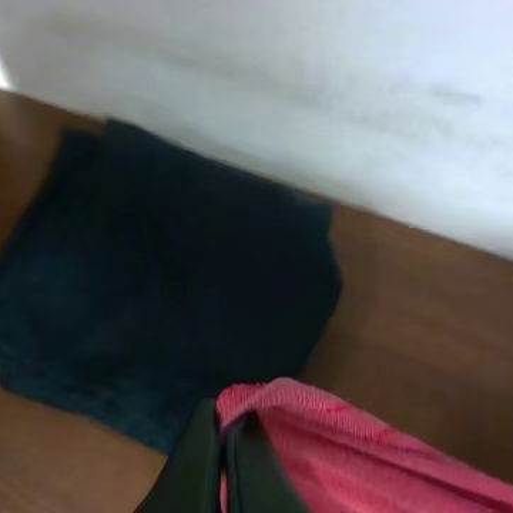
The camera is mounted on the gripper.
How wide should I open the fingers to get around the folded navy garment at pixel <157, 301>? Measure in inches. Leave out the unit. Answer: 11.1
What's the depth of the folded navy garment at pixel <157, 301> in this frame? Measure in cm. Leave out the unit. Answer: 39.1
